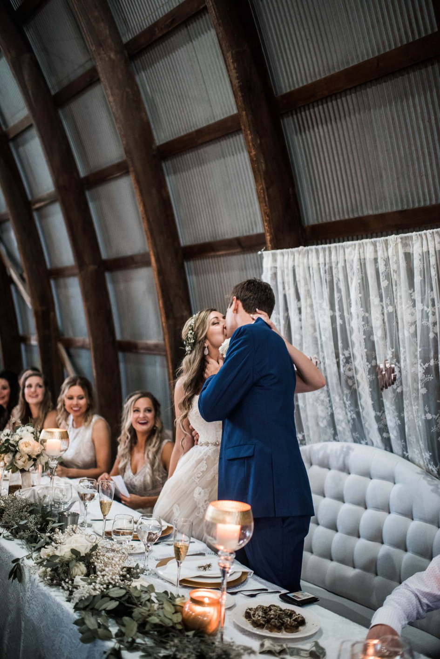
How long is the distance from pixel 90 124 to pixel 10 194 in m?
1.91

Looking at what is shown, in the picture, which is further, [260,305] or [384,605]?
[260,305]

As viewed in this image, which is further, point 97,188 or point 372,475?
point 97,188

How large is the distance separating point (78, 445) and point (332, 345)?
2.17 metres

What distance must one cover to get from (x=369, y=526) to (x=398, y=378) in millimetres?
800

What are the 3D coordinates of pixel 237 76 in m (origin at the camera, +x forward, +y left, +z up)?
(3.77, -0.11, 1.60)

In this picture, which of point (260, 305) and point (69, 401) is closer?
point (260, 305)

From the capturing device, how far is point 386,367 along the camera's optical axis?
10.9 feet

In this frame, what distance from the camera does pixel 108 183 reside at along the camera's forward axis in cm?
582

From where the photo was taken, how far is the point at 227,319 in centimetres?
279

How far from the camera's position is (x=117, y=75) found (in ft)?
15.4

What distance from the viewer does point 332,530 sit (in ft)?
10.9

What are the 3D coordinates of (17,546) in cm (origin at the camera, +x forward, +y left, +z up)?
(236, 80, -86)

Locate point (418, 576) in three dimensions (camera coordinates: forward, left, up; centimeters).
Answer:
(209, -70, -86)

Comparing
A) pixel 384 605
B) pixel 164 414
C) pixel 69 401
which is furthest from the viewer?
pixel 164 414

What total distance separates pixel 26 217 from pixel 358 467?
17.8ft

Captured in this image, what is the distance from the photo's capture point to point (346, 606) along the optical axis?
9.64ft

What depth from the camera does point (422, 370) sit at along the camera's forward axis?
3.11 m

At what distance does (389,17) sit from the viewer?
318cm

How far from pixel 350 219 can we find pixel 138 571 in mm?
2546

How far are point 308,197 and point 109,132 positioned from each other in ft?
8.06

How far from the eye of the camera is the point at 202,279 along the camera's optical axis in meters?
5.11

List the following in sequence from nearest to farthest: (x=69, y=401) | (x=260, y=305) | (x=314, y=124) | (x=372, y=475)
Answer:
(x=260, y=305), (x=372, y=475), (x=314, y=124), (x=69, y=401)
